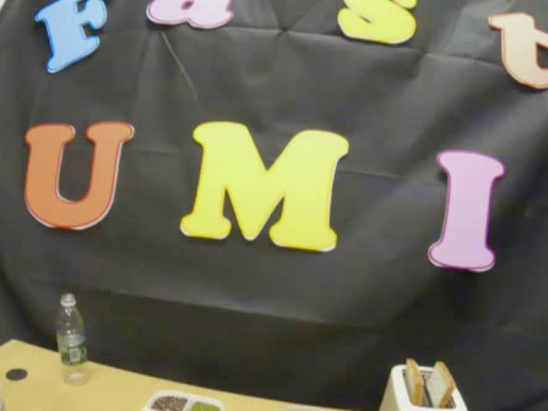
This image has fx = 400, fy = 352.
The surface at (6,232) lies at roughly 89.6 cm from the camera.
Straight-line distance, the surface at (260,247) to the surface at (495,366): 68.0 cm.
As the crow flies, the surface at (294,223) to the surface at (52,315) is 68.6 cm.
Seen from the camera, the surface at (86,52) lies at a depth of 91.6 cm.
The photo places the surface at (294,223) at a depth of 88.7 cm.
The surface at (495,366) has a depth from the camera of 79.1 cm.
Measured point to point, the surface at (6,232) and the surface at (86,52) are 59.2 cm apart.
